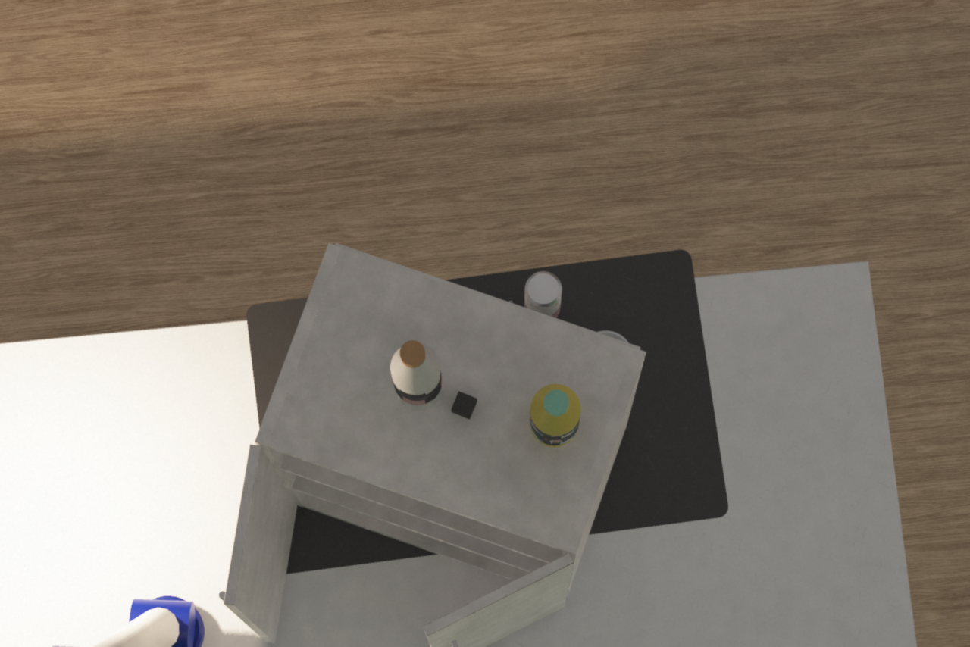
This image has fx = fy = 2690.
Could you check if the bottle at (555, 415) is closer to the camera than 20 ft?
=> yes
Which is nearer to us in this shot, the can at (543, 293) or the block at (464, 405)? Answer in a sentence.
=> Looking at the can at (543, 293) and the block at (464, 405), what sits nearer the lens is the block.
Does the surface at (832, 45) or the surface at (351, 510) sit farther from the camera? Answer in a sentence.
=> Between the surface at (832, 45) and the surface at (351, 510), the object deeper in the scene is the surface at (832, 45).
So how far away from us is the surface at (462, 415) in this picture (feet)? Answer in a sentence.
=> The distance between the lens and the surface at (462, 415) is 11.0 ft.
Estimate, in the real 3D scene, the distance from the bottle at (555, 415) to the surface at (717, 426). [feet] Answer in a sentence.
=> Measured point to point, the bottle at (555, 415) and the surface at (717, 426) are 2.6 ft apart.
